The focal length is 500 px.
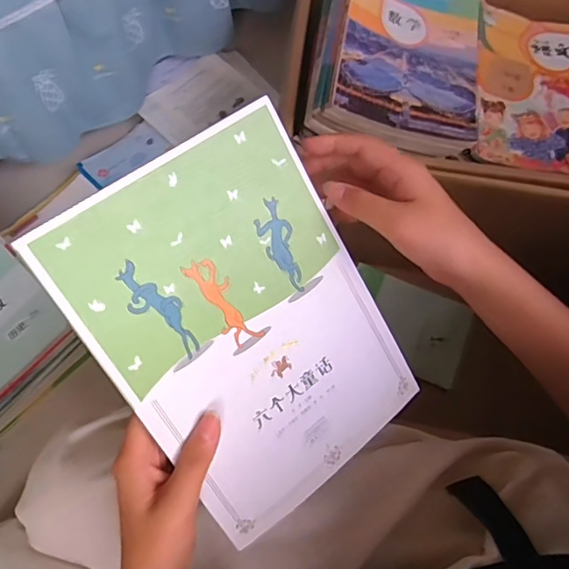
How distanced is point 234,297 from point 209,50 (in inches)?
32.69

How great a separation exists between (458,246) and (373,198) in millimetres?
61

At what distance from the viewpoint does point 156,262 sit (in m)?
0.285

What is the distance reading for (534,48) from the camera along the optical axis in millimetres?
726

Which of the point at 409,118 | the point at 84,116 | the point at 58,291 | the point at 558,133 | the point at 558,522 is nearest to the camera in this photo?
the point at 58,291

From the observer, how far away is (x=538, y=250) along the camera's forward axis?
74.1cm

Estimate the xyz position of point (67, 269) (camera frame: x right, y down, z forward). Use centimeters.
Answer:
(-11.5, -0.8, 26.0)

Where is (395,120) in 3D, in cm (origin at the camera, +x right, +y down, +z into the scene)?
(13.6, -20.1, 60.7)

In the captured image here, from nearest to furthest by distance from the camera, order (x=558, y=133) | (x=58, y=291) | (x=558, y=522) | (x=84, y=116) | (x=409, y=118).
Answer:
(x=58, y=291), (x=558, y=522), (x=409, y=118), (x=558, y=133), (x=84, y=116)

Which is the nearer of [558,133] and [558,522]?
[558,522]

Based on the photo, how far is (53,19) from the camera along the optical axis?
27.31 inches

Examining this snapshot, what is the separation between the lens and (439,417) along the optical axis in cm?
84.6

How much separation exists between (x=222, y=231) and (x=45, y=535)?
292mm

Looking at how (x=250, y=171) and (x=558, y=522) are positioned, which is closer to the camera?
(x=250, y=171)

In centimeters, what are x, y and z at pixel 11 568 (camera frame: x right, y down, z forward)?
(-21.1, 21.9, 38.6)

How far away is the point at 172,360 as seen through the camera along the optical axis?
11.64 inches

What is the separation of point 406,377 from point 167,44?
0.829 metres

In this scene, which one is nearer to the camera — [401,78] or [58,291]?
[58,291]

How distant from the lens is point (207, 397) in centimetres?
30.9

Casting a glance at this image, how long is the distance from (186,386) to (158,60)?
845 mm

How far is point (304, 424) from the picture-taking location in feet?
1.112

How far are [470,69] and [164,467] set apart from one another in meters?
0.615

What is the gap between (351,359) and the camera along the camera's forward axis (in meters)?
0.353
